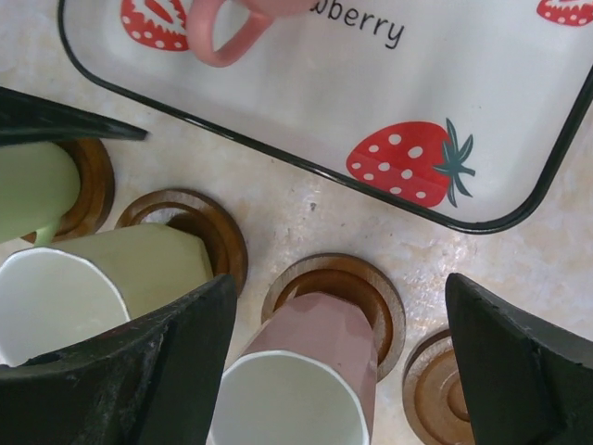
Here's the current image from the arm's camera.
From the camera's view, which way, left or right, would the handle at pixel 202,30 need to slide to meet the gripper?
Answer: right
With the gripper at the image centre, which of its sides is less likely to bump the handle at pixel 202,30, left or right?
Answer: right
